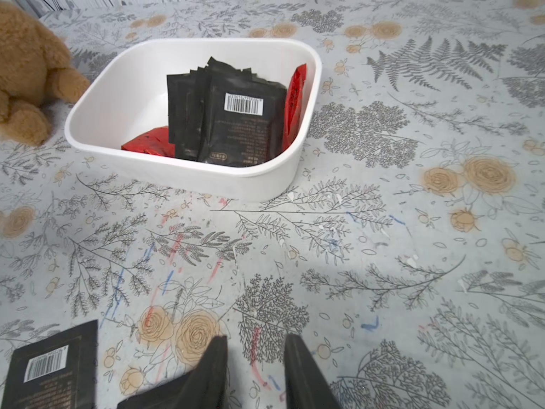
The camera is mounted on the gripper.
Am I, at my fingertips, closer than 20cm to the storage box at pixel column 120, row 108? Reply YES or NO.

NO

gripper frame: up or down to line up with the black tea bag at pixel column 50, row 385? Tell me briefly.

It's down in the gripper's frame.

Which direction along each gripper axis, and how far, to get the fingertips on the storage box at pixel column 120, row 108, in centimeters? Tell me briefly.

It's 16.9cm left, 6.4cm up and 25.2cm forward in the gripper's frame.

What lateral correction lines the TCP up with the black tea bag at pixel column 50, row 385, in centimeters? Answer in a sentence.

The off-center distance of the black tea bag at pixel column 50, row 385 from the gripper centerline is 16.8cm left.

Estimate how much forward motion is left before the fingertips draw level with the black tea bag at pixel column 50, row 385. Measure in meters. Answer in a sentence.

In the gripper's forward direction, the gap from the tips to the black tea bag at pixel column 50, row 385 measures 0.050m.

